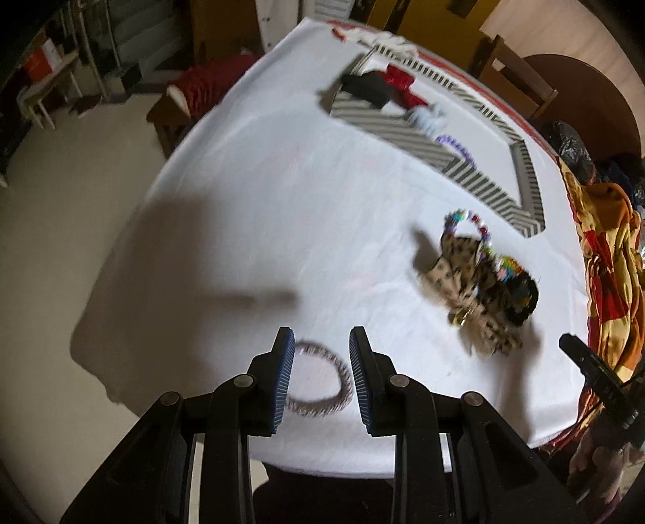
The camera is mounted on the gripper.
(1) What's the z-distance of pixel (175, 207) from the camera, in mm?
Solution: Roughly 181mm.
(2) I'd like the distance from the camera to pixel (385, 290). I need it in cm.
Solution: That's 20.2cm.
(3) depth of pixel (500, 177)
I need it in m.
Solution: The camera is 0.294m from pixel (500, 177).
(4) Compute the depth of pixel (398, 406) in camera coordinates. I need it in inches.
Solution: It's roughly 2.7in from the lens.
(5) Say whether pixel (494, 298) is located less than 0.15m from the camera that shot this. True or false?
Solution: false
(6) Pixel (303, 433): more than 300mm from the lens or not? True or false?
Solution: false
